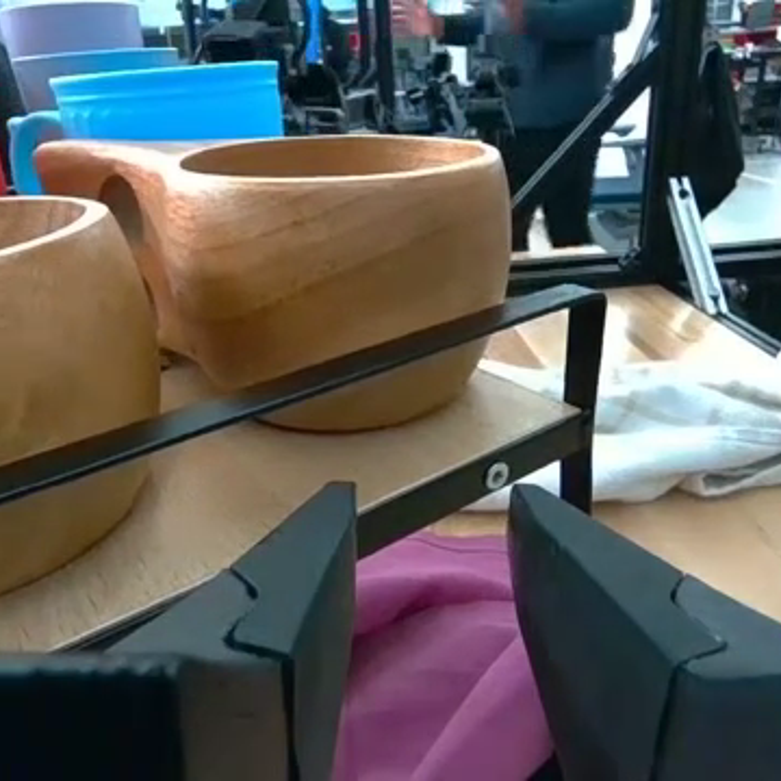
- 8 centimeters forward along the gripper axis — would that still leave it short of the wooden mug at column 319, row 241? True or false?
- False
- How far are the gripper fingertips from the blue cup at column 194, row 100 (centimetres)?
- About 24.5 centimeters.
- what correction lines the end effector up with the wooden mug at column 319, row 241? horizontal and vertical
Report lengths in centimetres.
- About 2.3 centimeters left and 3.6 centimeters up.
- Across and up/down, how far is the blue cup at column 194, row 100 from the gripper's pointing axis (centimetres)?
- Move 8.8 centimeters left and 7.2 centimeters up.
